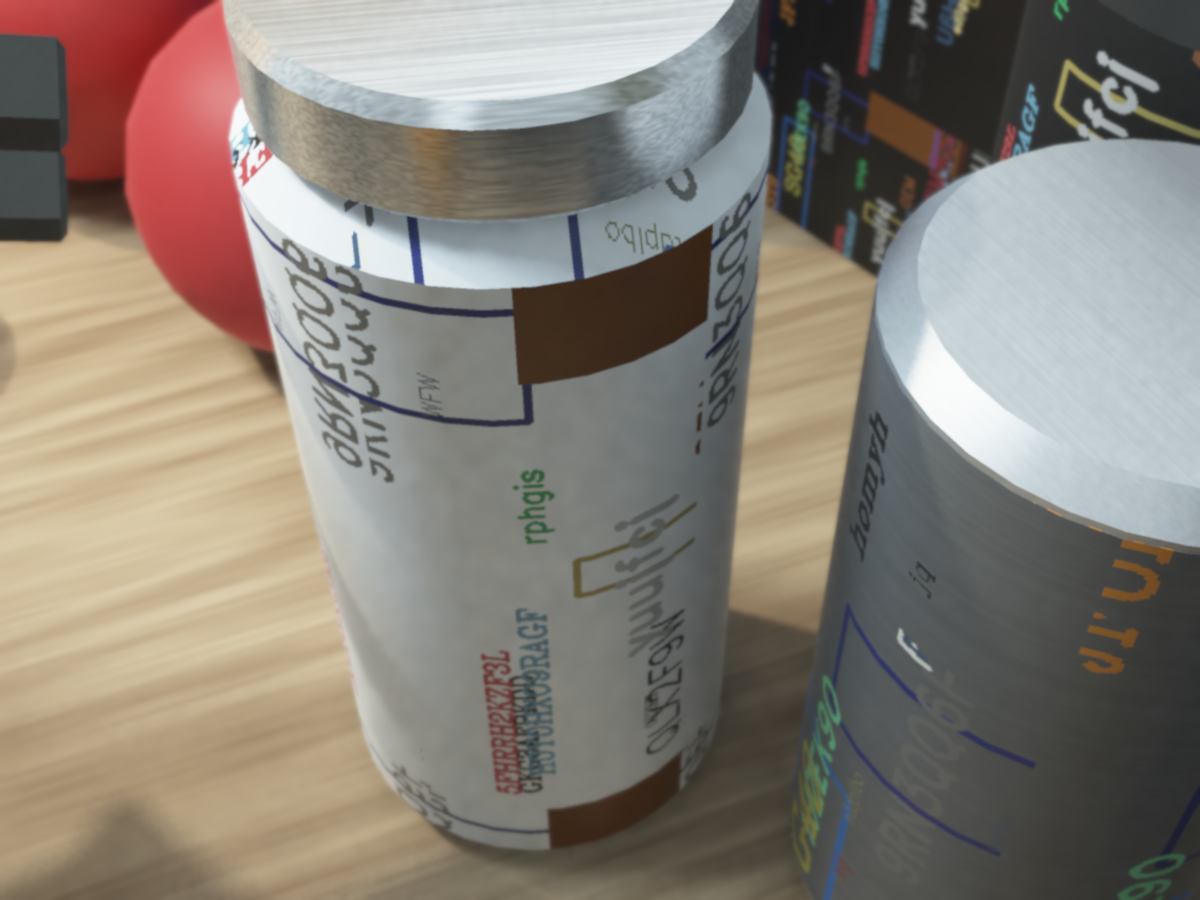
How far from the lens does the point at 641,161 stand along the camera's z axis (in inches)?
5.98

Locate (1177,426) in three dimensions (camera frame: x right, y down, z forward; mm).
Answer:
(58, -2, 147)

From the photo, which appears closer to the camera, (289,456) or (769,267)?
(289,456)

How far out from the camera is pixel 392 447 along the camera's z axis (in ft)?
0.580

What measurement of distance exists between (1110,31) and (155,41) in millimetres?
222

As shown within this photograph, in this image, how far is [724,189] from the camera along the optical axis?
164 millimetres

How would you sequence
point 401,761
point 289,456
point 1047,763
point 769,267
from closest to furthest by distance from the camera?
point 1047,763 < point 401,761 < point 289,456 < point 769,267

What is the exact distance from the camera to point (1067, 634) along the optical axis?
0.156 metres

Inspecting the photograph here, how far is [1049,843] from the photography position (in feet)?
0.604

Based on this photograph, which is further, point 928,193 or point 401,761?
point 928,193

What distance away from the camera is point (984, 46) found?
0.290 metres

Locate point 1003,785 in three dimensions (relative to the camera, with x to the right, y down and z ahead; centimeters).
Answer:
(4.9, 4.1, 17.9)

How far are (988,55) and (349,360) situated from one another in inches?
6.86

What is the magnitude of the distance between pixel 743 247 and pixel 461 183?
0.039 meters

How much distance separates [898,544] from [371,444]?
0.209 ft

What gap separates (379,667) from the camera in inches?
8.65

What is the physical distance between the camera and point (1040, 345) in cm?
15.5

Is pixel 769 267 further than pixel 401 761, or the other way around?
pixel 769 267

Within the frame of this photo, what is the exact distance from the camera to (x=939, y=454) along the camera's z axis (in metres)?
0.155

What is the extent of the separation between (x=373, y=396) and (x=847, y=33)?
18.6 centimetres

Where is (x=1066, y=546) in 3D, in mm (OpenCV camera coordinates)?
(47, 10, 148)

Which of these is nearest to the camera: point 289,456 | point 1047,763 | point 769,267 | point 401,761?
point 1047,763
